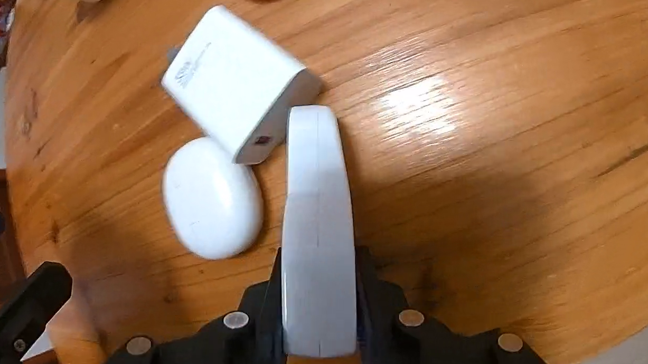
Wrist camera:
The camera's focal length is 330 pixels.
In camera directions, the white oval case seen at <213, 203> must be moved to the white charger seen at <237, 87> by 12 mm to the right, 44 mm up and 11 mm back.
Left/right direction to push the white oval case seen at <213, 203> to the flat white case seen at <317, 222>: right.
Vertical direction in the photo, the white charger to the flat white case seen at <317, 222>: down.
